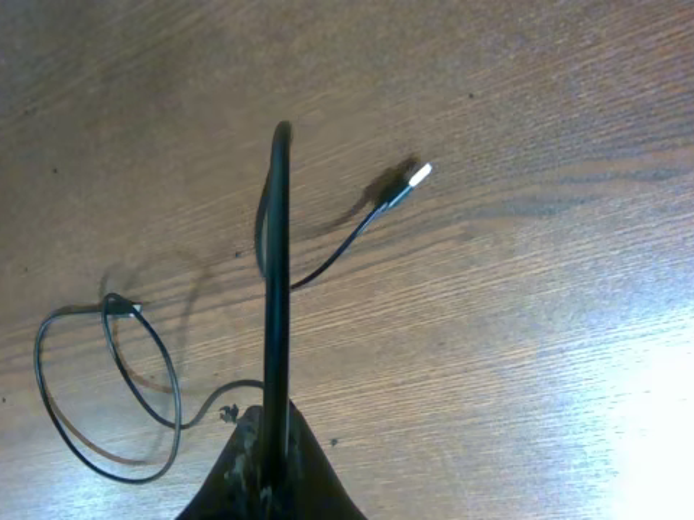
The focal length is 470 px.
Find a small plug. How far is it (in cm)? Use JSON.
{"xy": [395, 192], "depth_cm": 26.5}
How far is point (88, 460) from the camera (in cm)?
36.0
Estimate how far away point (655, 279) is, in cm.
23.4
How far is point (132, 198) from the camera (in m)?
0.316
